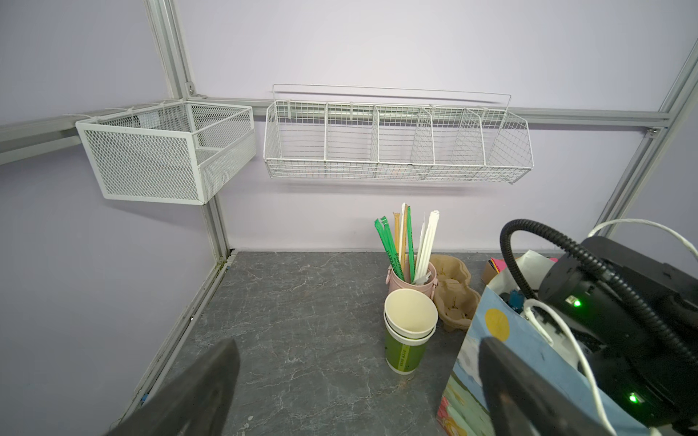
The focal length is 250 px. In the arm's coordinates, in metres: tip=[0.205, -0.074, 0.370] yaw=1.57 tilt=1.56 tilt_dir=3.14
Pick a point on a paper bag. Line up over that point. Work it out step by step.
Paper bag: at (473, 333)
Where the gripper would land: below the picture
Offset right in the picture: about 0.156 m
Offset up in the picture: about 0.135 m
Picture right, in the arm's axes = (cos(yaw), sin(yaw)) = (cos(1.57), sin(1.57)) = (0.001, 1.000)
Picture up, in the arm's axes = (-sin(yaw), cos(yaw)) = (-1.000, 0.001)
Move = offset right * picture right + offset up * picture up = 0.156 * (0.001, 1.000) + 0.135 * (-1.000, 0.001) = (-0.135, 0.156) m
Target = tip + move = (0.205, -0.074) + (-0.135, 0.156) = (0.070, 0.082) m
Distance to move = sqrt((-0.135)^2 + 0.156^2) = 0.206 m
Already lined up (within 0.02 m)? 0.206 >= 0.02, so no
